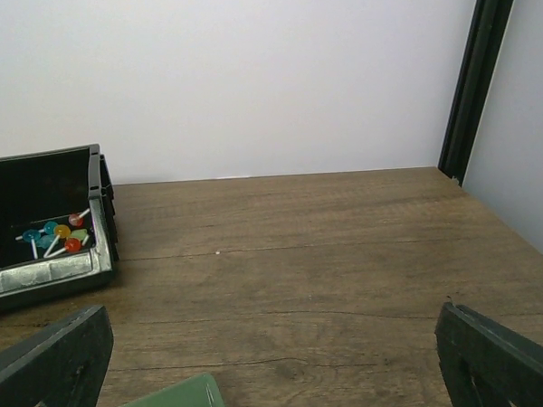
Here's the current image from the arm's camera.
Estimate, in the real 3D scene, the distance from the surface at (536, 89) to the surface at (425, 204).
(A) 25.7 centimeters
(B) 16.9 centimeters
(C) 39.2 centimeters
(B) 16.9 centimeters
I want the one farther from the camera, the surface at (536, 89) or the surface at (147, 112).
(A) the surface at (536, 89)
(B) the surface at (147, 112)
(B) the surface at (147, 112)
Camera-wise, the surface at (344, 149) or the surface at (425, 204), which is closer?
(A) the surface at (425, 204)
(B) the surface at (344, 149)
(A) the surface at (425, 204)
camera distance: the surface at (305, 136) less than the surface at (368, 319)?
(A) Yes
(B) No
(B) No
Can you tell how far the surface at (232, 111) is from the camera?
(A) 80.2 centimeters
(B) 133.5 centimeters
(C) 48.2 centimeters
(C) 48.2 centimeters
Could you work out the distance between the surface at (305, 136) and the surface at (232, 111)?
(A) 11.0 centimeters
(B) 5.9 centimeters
(A) 11.0 centimeters
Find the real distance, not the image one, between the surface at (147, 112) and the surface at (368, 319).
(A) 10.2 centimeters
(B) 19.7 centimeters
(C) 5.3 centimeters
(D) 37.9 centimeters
(D) 37.9 centimeters
